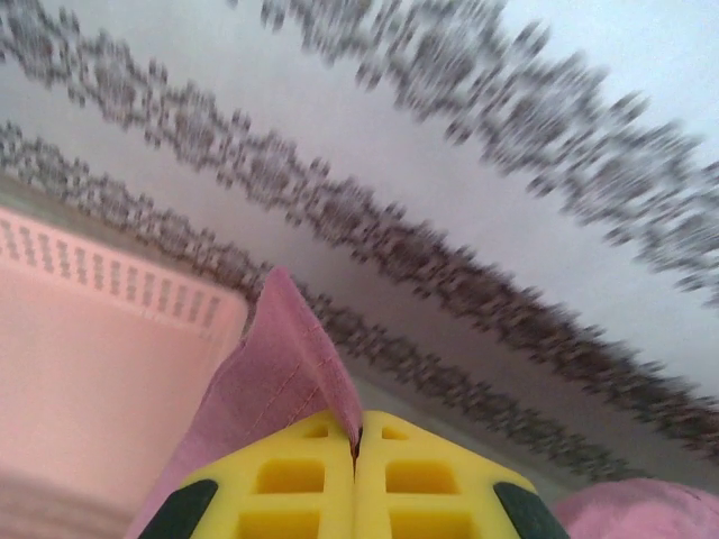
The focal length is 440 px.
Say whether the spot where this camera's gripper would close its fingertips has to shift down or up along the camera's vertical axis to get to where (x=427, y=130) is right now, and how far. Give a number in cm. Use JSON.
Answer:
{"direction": "up", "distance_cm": 11.7}

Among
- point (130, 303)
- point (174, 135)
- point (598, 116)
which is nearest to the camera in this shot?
point (598, 116)

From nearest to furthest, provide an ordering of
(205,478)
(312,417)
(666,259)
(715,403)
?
(205,478) < (312,417) < (666,259) < (715,403)

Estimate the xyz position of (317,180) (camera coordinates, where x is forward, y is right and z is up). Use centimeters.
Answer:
(30.8, -2.4, 6.5)

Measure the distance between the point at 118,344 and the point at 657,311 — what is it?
0.441m

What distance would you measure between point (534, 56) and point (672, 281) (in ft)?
0.575

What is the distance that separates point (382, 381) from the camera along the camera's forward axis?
1.592 feet

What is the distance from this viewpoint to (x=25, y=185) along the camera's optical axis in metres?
0.419

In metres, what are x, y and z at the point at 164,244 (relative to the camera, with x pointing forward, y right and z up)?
(0.419, -0.179, 0.028)

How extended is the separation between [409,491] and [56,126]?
398 millimetres

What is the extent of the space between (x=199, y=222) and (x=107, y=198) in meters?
0.093

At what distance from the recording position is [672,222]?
252 mm

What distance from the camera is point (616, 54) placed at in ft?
0.659

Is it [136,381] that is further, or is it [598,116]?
[136,381]

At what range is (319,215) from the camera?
1.091 ft

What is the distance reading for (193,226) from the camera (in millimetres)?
388

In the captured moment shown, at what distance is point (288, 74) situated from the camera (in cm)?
25.7

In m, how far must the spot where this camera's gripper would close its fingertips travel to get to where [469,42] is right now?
0.200

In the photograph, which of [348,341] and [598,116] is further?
[348,341]

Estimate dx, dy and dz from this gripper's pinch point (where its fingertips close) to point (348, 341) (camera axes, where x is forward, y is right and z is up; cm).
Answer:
(35.4, -0.4, -3.5)

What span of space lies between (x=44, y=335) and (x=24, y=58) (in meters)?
0.222

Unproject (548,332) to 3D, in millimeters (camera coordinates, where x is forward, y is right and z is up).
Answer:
(350, 157, -48)

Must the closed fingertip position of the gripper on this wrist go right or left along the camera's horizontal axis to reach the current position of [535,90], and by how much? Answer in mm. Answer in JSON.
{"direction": "right", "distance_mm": 92}

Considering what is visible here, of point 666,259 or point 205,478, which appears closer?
point 205,478

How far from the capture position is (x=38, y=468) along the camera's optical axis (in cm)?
33.6

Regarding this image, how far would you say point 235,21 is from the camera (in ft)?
0.796

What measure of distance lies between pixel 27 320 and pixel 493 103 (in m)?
0.412
